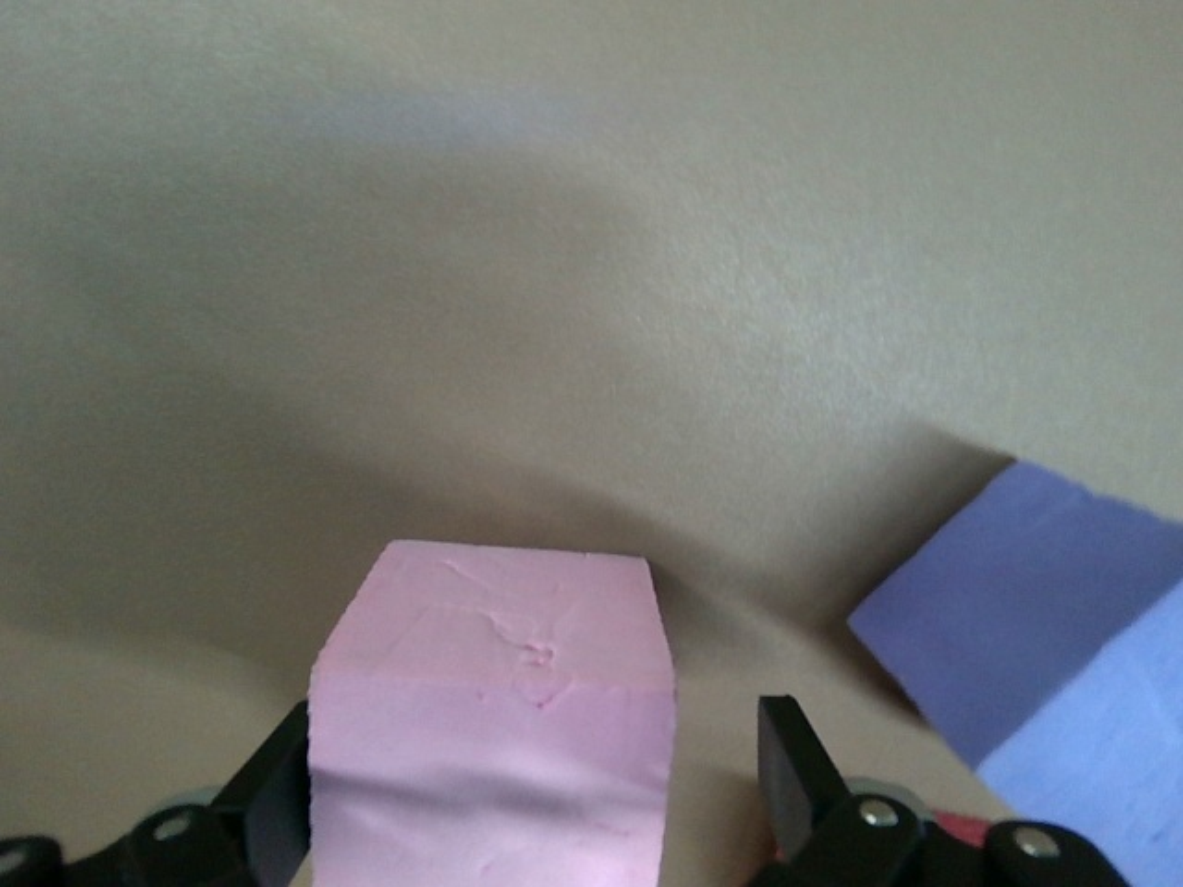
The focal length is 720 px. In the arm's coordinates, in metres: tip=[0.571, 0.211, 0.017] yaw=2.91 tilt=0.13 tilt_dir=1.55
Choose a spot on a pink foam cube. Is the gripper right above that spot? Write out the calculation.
Pink foam cube: at (490, 714)
Where the gripper would land: (548, 706)
Error right in the picture ≈ -0.008 m
Error up in the picture ≈ 0.024 m
Picture right, in the arm's axes = (cos(yaw), sin(yaw)) = (cos(2.91), sin(2.91)) = (-0.973, 0.230)
Picture up, in the arm's axes = (-sin(yaw), cos(yaw)) = (-0.230, -0.973)
Move = error right · picture right + error up · picture up = -0.008 · (-0.973, 0.230) + 0.024 · (-0.230, -0.973) = (0.002, -0.025) m
Target = tip + move = (0.571, 0.211) + (0.002, -0.025) = (0.573, 0.186) m
Distance to move = √(0.002² + (-0.025)²) = 0.025 m
Lined up (within 0.02 m)? 0.025 ≥ 0.02, so no
